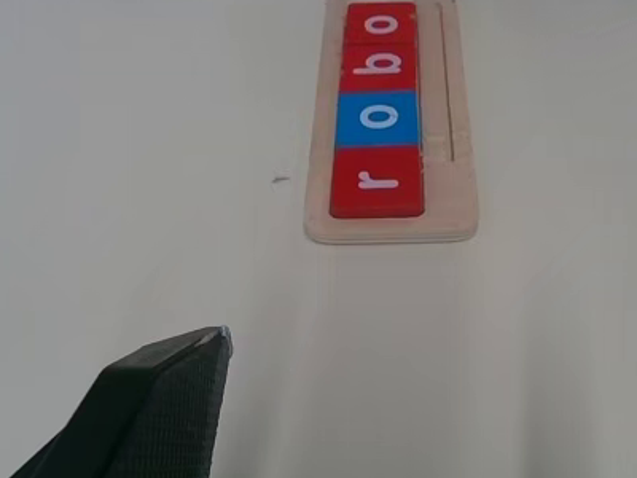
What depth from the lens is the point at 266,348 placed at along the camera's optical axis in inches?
7.91

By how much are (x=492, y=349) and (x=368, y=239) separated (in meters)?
0.059

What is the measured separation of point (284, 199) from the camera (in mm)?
238

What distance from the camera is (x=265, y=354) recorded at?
199 mm

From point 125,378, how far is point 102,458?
0.013m

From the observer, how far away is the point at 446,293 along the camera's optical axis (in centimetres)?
20.3

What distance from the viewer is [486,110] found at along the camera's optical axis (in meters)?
0.253

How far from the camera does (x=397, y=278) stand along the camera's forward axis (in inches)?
8.25

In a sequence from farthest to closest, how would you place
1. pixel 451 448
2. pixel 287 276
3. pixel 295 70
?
pixel 295 70
pixel 287 276
pixel 451 448

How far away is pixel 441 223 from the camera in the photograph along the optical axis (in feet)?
0.718

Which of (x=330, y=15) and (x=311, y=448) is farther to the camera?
(x=330, y=15)

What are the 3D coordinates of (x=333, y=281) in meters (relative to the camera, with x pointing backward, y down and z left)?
(-0.212, 0.015, -0.005)

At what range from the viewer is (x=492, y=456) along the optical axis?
16.7 centimetres

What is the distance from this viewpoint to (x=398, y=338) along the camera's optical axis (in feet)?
0.641

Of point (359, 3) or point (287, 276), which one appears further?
point (359, 3)

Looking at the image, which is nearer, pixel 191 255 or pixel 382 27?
pixel 191 255

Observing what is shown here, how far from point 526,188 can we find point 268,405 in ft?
0.392

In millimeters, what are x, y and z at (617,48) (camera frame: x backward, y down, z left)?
(-268, -84, -130)

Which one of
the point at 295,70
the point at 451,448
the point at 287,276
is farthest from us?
the point at 295,70

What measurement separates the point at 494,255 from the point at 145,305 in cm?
11.9

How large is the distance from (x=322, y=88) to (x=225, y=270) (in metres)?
0.098

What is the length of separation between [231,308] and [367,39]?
14.4 cm

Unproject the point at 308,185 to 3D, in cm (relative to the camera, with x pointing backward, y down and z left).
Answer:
(-24.1, -2.0, 0.3)
